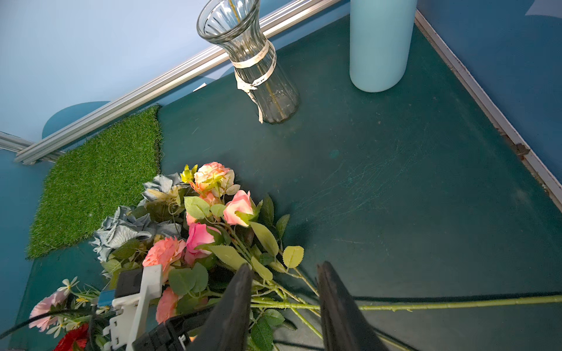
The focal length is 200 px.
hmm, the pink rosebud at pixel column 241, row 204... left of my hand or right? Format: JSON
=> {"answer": "left"}
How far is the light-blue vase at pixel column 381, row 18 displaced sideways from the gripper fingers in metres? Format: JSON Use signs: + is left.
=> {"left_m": -0.129}
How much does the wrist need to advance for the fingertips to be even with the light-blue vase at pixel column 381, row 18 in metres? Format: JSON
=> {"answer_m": 0.259}
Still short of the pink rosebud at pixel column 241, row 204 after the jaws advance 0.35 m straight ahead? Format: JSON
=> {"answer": false}
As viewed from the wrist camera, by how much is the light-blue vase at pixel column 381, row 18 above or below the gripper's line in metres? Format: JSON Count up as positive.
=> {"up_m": 0.136}
